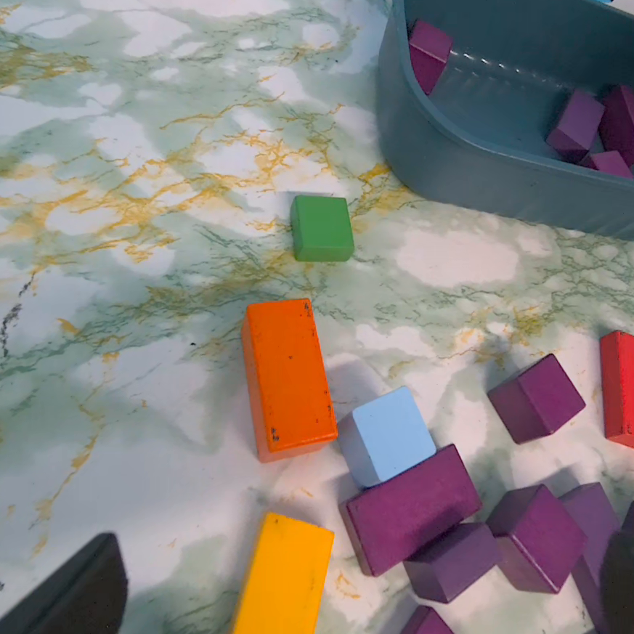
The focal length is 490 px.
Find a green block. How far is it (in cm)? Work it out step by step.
Position in the image: (322, 231)
Opposite edges: (321, 196), (323, 261)
Apparent size = √((323 − 321)² + (261 − 196)²) = 65 px
Actual size ≈ 3.4 cm
Depth = focal length × actual size / apparent size = 490 × 3.4 / 65 = 25.6 cm
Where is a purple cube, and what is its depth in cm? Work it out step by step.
Position in the image: (535, 401)
Opposite edges: (504, 422), (571, 380)
Apparent size = √((571 − 504)² + (422 − 380)²) = 79 px
Actual size ≈ 3.9 cm
Depth = focal length × actual size / apparent size = 490 × 3.9 / 79 = 24.2 cm
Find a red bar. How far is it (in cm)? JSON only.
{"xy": [632, 391], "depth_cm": 28.0}
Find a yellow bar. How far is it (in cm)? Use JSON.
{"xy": [279, 609], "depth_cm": 18.0}
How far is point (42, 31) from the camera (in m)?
0.27
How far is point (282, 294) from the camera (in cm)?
25.2
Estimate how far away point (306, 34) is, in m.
0.34
